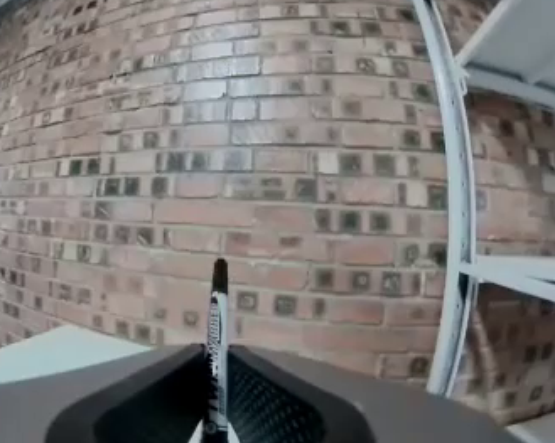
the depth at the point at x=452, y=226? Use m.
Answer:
0.487 m
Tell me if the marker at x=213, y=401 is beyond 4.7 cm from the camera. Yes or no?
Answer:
yes
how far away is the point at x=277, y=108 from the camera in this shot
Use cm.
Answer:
55.5 cm
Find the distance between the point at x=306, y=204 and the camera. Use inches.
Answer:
21.2 in
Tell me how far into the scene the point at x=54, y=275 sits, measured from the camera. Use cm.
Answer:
54.4 cm
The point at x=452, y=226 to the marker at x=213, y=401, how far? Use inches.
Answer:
21.6 in
